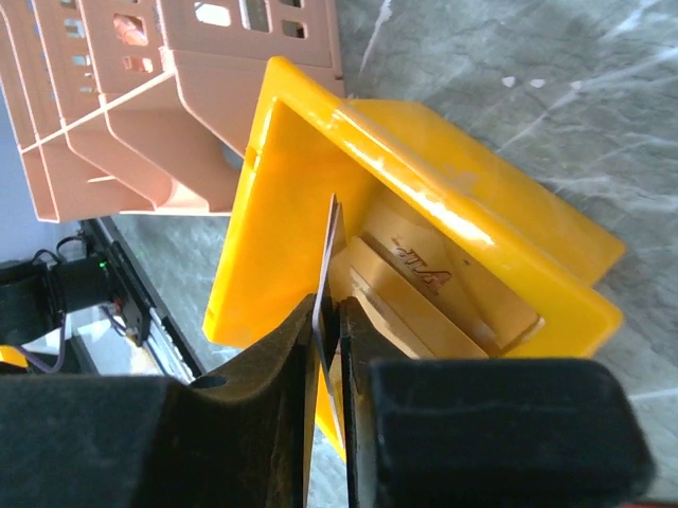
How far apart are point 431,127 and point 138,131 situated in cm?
15.4

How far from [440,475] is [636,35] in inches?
6.04

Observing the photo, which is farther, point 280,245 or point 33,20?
point 33,20

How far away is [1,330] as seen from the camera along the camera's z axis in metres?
0.431

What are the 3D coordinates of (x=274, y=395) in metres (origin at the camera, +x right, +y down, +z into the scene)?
(-0.011, 0.022, 0.062)

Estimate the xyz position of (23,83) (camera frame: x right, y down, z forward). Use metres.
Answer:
(-0.241, -0.125, 0.307)

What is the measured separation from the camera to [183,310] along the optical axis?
42.0cm

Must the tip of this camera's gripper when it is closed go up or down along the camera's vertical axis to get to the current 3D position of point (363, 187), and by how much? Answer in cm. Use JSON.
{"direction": "up", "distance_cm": 4.5}

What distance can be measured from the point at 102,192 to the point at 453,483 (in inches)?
15.29

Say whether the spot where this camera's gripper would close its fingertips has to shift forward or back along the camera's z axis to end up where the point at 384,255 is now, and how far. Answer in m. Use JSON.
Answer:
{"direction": "forward", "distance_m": 0.050}

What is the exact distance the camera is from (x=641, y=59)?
0.421 feet

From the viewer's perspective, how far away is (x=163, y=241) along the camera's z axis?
1.363 ft

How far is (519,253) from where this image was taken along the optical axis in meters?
0.090

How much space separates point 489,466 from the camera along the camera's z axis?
2.9 cm

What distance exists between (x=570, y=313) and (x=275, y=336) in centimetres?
6.7

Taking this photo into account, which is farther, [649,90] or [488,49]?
[488,49]

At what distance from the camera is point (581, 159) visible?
14.6 centimetres

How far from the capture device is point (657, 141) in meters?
0.130

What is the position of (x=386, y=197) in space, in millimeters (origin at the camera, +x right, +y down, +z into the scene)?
(18, -25, 191)

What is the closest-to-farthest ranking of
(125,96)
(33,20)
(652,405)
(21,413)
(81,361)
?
(21,413)
(652,405)
(125,96)
(33,20)
(81,361)

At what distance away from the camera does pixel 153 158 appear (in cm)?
22.4

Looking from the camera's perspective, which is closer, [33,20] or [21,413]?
[21,413]

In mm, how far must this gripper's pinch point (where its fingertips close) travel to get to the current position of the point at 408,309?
55

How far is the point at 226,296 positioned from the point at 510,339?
0.389 ft

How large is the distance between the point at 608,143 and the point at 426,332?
0.339 feet

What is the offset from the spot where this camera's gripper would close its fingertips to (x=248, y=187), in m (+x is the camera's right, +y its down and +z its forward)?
(-0.033, -0.040, 0.002)

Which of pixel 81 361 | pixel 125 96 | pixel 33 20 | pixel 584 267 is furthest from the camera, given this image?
pixel 81 361
